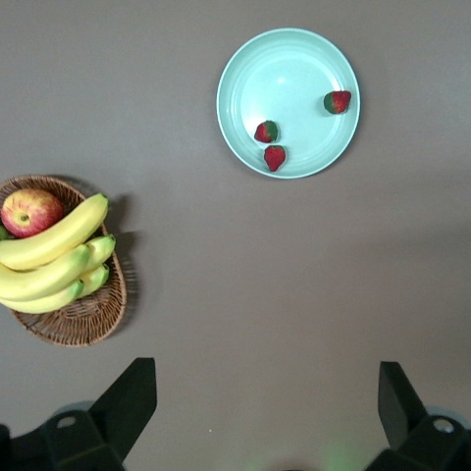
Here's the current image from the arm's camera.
Give me the width of the plate at 288,79, please. I need it in centimetres.
about 20.0 centimeters

The berries at 338,101 from the plate at 288,79, distance (centimetres)?
about 8.0 centimeters

